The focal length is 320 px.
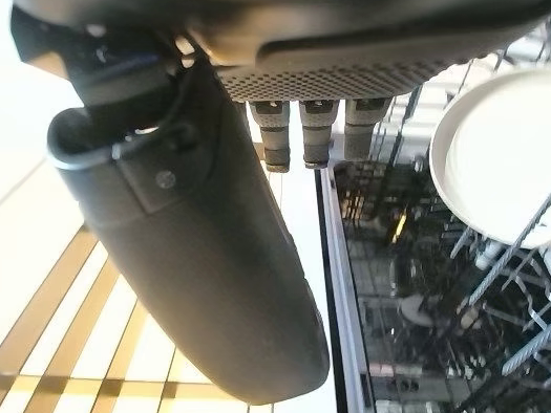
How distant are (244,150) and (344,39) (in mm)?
26

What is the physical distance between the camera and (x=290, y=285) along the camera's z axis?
0.245 ft

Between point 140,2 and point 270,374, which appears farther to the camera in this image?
point 270,374

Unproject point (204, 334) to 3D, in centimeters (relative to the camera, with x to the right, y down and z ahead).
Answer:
(-1.6, 2.9, 7.1)

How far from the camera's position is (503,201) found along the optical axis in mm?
359

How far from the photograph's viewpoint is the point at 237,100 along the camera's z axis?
0.09 meters

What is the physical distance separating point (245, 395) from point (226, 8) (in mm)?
89

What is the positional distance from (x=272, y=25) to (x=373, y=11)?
1.5 centimetres

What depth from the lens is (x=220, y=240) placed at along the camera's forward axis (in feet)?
0.20

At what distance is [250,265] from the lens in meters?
0.07

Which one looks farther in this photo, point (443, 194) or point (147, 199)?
point (443, 194)

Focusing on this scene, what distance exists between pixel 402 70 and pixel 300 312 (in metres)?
0.06

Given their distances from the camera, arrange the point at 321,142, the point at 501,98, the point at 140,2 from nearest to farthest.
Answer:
1. the point at 140,2
2. the point at 321,142
3. the point at 501,98

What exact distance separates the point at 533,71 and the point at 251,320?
408 millimetres

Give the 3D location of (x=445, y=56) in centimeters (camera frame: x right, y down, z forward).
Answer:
(3.0, -2.7, 5.6)

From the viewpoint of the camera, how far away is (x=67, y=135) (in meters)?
0.06

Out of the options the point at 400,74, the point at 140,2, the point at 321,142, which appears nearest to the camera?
the point at 140,2

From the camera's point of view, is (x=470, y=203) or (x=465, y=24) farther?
(x=470, y=203)

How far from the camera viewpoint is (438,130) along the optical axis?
1.262 feet

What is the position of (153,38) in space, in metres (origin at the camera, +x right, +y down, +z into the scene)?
(-0.018, -0.025, 0.049)

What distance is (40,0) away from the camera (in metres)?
0.04

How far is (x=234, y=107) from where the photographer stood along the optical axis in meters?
0.06
